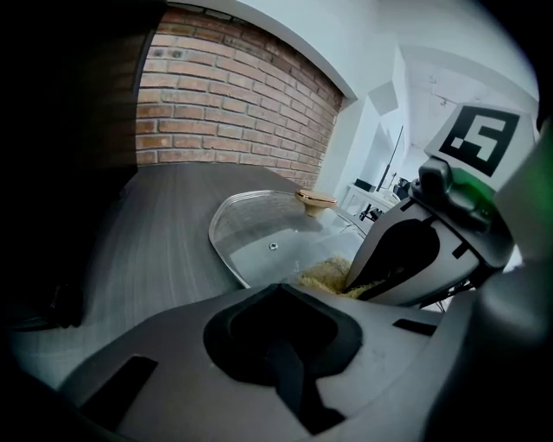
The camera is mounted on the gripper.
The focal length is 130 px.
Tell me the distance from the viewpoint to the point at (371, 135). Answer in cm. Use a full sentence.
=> The camera sees the point at (371, 135) at a depth of 91.3 cm.
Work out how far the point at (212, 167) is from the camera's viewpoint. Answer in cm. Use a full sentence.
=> The distance from the camera to the point at (212, 167) is 46.1 cm.
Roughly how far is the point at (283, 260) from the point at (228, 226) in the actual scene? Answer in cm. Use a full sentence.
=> The real-world distance between the point at (283, 260) and the point at (228, 226) is approximately 9.9 cm.
